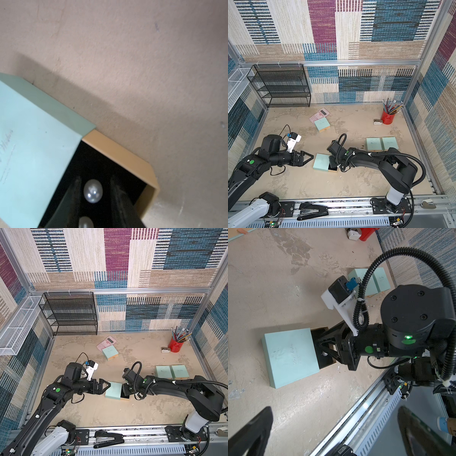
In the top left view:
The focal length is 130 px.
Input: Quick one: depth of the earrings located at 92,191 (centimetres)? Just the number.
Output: 8.9
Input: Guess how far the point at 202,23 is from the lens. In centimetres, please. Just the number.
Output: 10.0
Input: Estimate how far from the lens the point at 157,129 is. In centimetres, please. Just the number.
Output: 10.8
